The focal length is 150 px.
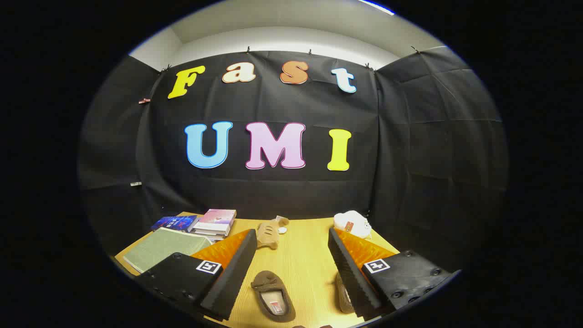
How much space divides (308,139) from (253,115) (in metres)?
0.370

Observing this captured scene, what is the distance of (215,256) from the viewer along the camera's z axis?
7.8cm

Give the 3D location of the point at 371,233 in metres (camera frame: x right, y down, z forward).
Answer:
(0.361, 0.349, 0.584)

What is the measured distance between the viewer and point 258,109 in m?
0.808

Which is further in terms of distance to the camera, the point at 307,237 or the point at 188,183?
the point at 188,183

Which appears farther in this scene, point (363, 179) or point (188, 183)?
point (363, 179)

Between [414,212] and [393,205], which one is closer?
[414,212]

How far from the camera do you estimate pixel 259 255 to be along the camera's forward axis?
46.9 cm

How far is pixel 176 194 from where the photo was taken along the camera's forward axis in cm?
78.5

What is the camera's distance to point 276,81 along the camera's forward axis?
2.633ft

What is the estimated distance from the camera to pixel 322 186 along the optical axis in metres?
0.932

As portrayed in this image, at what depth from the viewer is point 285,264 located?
418 millimetres

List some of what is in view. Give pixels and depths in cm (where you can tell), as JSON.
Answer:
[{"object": "white soft toy", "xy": [353, 224], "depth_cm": 53.3}, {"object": "pale wooden bench", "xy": [305, 254], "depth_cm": 48.0}, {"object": "tan plush toy", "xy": [270, 233], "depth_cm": 55.2}, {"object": "grey-green book", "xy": [156, 248]}, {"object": "brown fabric slipper-style shoe", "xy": [273, 295]}]

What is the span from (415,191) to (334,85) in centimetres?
97.7

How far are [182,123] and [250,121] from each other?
47.8 centimetres

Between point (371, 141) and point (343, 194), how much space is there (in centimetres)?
48.4

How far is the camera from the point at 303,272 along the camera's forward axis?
0.373 m

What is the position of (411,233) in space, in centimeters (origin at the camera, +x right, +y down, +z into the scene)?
(75.2, 47.1, 65.4)
